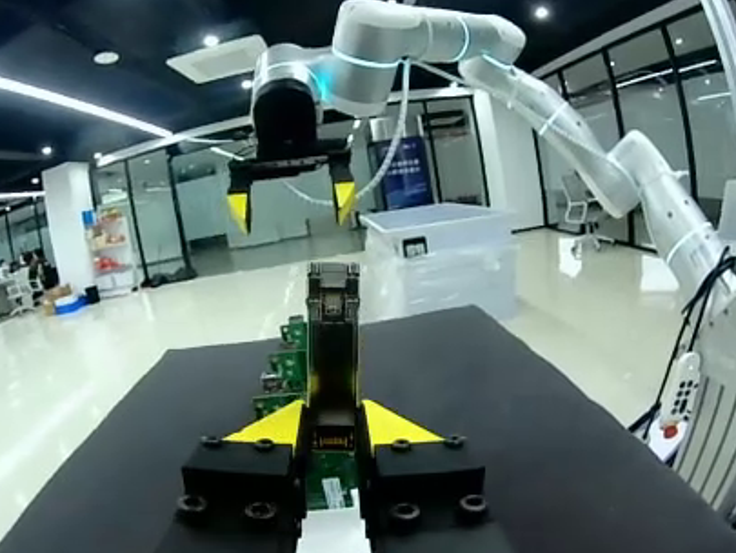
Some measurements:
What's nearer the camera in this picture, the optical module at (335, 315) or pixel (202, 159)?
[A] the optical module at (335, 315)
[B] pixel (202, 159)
[A]
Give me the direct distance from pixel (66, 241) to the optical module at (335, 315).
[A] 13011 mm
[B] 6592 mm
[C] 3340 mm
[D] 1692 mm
[B]
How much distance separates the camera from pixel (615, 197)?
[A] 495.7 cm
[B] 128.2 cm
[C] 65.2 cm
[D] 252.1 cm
[C]
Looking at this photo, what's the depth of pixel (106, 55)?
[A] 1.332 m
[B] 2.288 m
[B]
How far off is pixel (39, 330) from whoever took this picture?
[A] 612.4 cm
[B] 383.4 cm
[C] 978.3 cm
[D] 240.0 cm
[B]
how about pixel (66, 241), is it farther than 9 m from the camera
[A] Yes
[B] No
[B]
